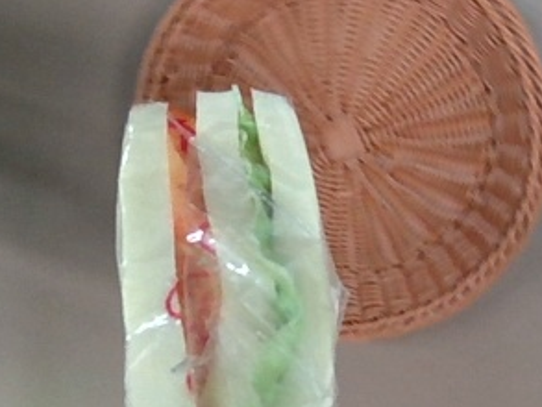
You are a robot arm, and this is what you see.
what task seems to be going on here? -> Probably moving a sandwich to or from a wicker basket
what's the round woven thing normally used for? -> It's normally used for holding or serving items like bread or fruit.
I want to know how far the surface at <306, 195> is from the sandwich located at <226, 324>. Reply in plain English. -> approx 1.3 in
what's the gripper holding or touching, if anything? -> Looks like a plastic-wrapped sandwich
